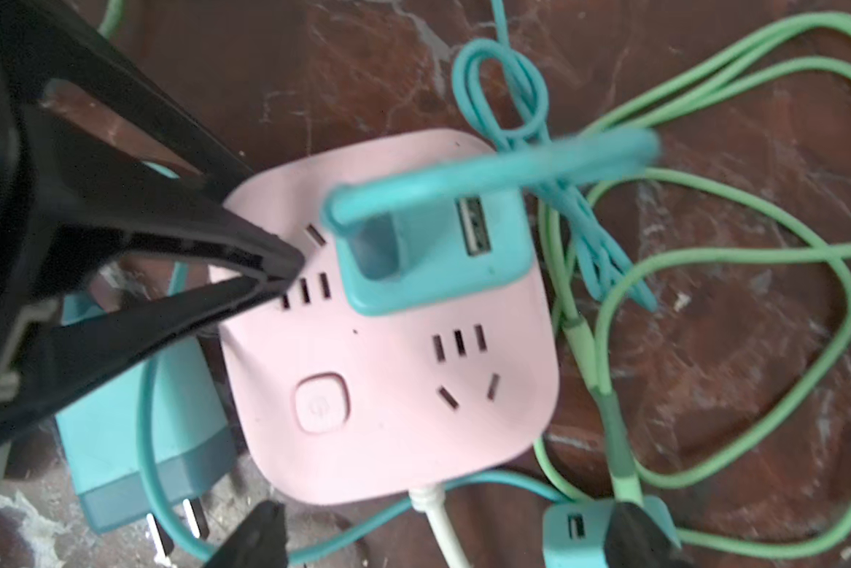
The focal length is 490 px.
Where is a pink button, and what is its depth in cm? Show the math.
Location: (320, 398)
Endpoints: (295, 409), (347, 398)
Apparent size = sqrt((347 - 295)**2 + (409 - 398)**2) = 53 px
Physical size ~ 1.6 cm
Distance from the camera = focal length * physical size / apparent size = 490 * 1.6 / 53 = 14.8 cm
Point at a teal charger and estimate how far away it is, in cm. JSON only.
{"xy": [193, 441], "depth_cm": 15.3}
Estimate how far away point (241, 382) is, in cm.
14.8
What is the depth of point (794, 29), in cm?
17.5
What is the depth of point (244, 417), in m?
0.148
